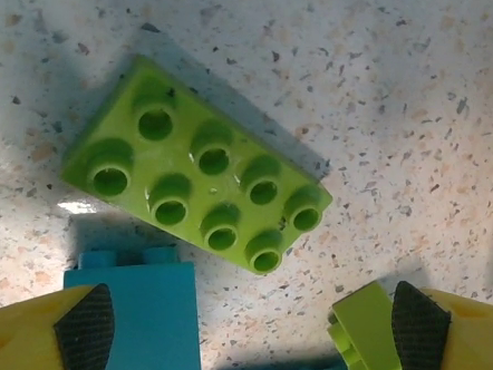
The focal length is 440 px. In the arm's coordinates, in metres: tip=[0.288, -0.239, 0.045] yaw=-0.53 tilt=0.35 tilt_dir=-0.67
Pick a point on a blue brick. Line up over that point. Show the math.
Blue brick: pixel (134, 346)
Spot straight below the gripper: (224, 243)
Gap right in the picture: about -0.026 m
Gap up in the picture: about -0.015 m
Picture right, in the arm's axes = (cos(yaw), sin(yaw)) = (cos(-0.53), sin(-0.53)) = (0.863, -0.506)
Picture up, in the arm's axes = (-sin(yaw), cos(yaw)) = (0.506, 0.863)
Move = gap right * picture right + gap up * picture up = -0.026 * (0.863, -0.506) + (-0.015) * (0.506, 0.863) = (-0.030, 0.000) m
Target = tip + move = (0.288, -0.239) + (-0.030, 0.000) = (0.258, -0.239) m
Length of the move = sqrt((-0.030)^2 + 0.000^2) = 0.030 m
Lined up to begin with (within 0.02 m)? 0.030 >= 0.02, so no
